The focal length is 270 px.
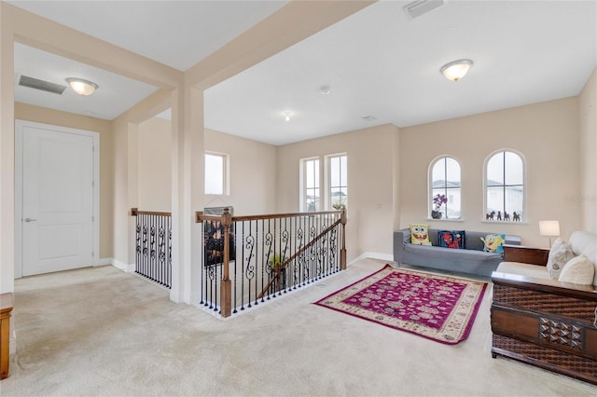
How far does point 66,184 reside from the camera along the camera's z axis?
15.5ft

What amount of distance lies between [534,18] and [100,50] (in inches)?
160

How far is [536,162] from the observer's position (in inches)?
179

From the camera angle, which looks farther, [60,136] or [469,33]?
[60,136]

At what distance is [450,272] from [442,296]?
1558 millimetres

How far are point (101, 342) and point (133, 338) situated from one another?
254 mm

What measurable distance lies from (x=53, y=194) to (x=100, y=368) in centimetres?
394

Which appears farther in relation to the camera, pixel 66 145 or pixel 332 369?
pixel 66 145

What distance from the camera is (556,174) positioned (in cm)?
436

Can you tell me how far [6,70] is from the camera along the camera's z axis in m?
2.14

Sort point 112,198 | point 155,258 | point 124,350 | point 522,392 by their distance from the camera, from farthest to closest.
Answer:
point 112,198 > point 155,258 > point 124,350 > point 522,392

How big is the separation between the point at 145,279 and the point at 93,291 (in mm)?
697

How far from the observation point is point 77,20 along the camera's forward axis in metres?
2.45

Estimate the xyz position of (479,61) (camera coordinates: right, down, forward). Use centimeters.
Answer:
(208, -158, 313)

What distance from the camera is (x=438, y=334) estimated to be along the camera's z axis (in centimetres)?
254

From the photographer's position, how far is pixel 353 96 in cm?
418

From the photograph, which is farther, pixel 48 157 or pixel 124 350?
pixel 48 157

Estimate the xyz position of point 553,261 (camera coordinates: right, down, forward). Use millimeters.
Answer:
(2506, 618, 2678)

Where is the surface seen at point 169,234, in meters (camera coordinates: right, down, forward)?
(-1.88, 0.52, 3.97)

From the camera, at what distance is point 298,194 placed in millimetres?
7297

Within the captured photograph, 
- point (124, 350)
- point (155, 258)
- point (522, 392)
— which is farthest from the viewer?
point (155, 258)

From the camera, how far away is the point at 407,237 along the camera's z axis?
523 centimetres

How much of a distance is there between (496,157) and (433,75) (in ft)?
8.39
